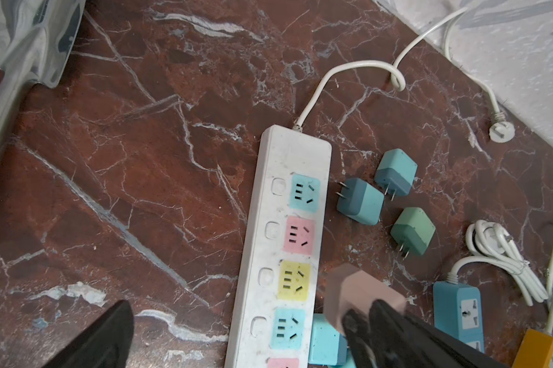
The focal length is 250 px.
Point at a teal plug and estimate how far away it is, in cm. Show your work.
Position in the image: (360, 202)
Endpoints: (339, 196), (381, 206)
Apparent size = sqrt((381 - 339)^2 + (206 - 196)^2) = 43 px
Real size ≈ 5.3 cm
Distance = focal length * real size / apparent size = 250 * 5.3 / 43 = 30.8 cm
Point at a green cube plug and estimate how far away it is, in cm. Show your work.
Position in the image: (414, 228)
Endpoints: (404, 246), (425, 213)
Apparent size = sqrt((425 - 404)^2 + (246 - 213)^2) = 39 px
Real size ≈ 5.1 cm
Distance = focal length * real size / apparent size = 250 * 5.1 / 39 = 32.7 cm
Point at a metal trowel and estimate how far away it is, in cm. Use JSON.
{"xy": [19, 35], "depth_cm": 20.6}
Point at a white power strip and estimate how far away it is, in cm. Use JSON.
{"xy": [275, 297], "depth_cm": 24.0}
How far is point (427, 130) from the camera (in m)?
0.384
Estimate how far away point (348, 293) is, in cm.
17.0
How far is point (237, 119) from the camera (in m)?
0.279
